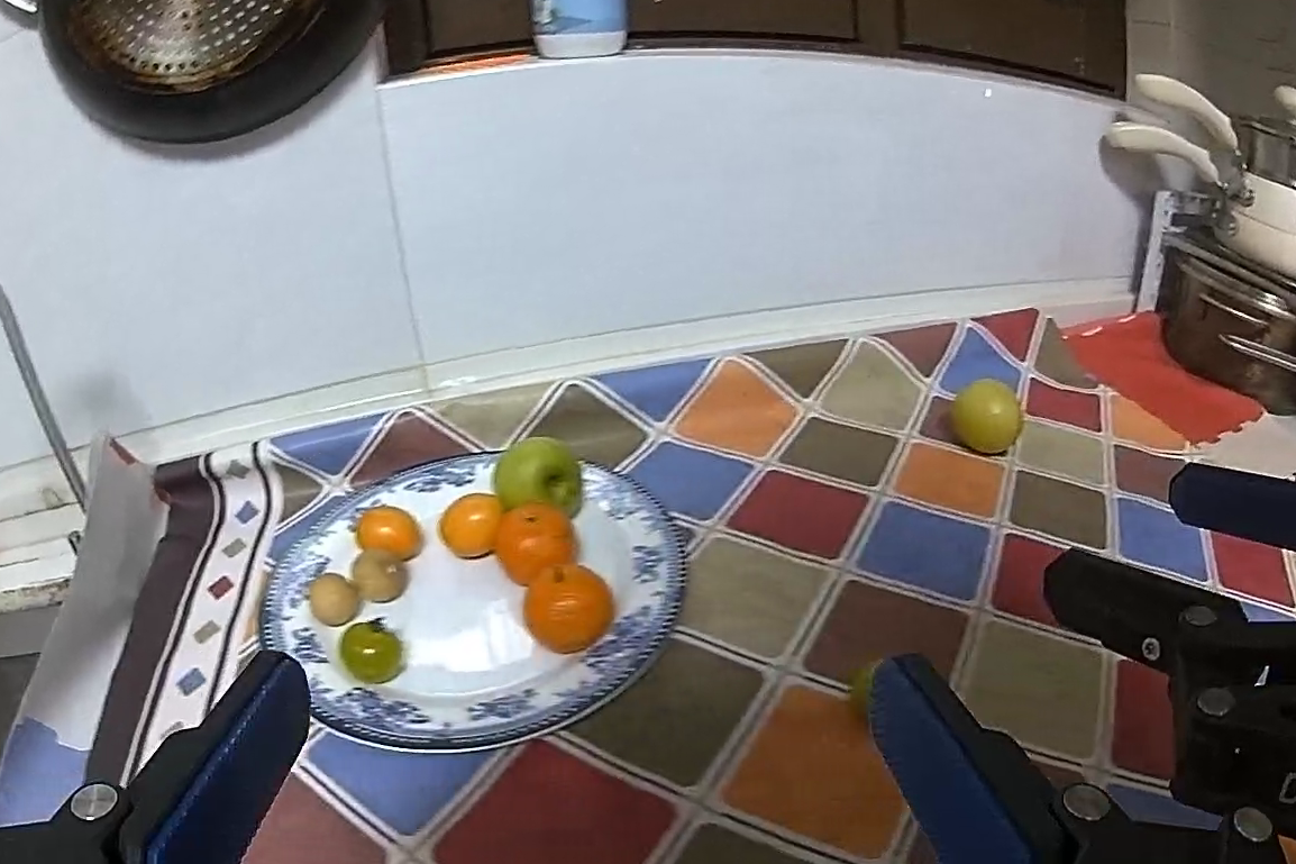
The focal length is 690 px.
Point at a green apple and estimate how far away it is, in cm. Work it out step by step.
Location: (537, 471)
Edge pixels: (495, 470), (581, 478)
Size in pixels = √((581 - 495)² + (478 - 470)²) = 86 px
Actual size ≈ 4.6 cm
Distance from the camera = focal length · actual size / size in pixels = 690 · 4.6 / 86 = 36.9 cm
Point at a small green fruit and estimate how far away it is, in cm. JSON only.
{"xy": [986, 415], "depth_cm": 39.4}
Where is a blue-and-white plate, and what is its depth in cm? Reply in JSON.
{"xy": [481, 683], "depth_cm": 28.9}
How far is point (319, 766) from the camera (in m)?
0.256
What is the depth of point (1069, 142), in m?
0.467
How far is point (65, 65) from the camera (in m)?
0.258
